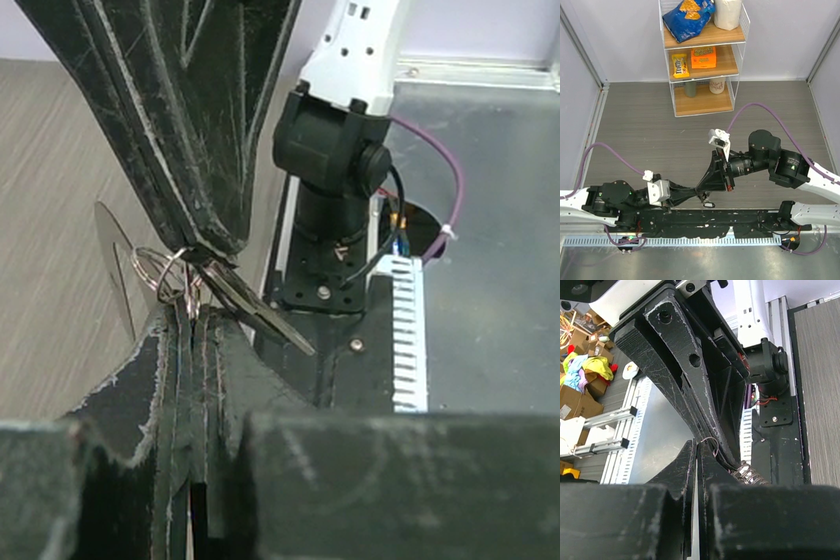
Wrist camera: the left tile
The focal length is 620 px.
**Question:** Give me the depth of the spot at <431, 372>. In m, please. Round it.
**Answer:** 0.49

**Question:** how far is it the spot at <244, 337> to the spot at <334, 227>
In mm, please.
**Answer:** 436

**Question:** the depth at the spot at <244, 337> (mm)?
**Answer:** 117

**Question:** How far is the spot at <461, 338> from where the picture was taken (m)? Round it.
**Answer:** 0.51

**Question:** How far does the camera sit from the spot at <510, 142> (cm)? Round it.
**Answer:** 67

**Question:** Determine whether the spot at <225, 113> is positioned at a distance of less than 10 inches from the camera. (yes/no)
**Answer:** yes

